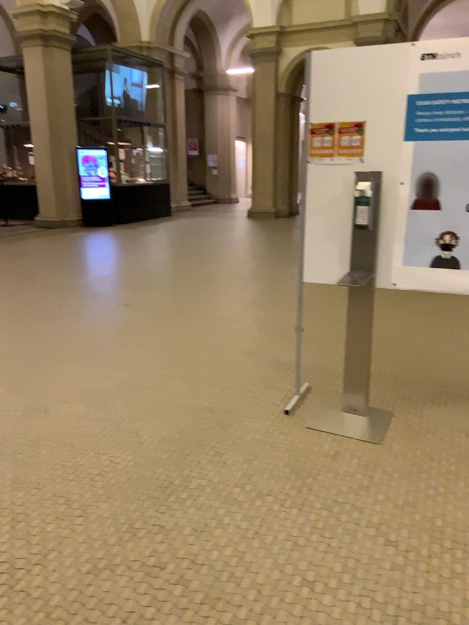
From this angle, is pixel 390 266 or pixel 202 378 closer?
pixel 390 266

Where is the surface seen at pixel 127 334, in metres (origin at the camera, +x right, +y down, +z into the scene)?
(-0.89, 0.24, 4.34)

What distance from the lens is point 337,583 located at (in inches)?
69.5

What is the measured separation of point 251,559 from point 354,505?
531 mm

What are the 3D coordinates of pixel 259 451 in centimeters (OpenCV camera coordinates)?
(13, 73, 259)

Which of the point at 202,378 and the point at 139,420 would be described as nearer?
the point at 139,420

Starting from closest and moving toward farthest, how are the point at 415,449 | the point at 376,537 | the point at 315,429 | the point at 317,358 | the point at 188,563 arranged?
the point at 188,563 < the point at 376,537 < the point at 415,449 < the point at 315,429 < the point at 317,358

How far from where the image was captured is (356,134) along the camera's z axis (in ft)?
8.75

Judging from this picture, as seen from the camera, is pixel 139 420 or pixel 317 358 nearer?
pixel 139 420

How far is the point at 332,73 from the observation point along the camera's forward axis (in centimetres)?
267

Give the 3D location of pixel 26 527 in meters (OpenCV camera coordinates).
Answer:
(-0.82, 0.88, 2.05)

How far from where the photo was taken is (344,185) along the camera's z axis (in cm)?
276

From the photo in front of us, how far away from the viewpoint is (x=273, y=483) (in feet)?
7.64

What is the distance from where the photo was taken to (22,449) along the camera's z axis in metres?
2.62

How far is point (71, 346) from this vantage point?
4070 millimetres

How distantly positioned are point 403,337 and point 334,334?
1.83ft

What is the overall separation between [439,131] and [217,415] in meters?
1.89

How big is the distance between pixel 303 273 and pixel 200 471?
1210 mm

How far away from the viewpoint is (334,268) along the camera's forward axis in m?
2.86

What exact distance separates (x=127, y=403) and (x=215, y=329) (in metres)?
1.46

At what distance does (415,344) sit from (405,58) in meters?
2.28

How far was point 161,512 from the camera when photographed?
2129mm

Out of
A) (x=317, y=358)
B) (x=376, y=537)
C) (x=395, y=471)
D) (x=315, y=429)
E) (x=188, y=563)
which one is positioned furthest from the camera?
(x=317, y=358)
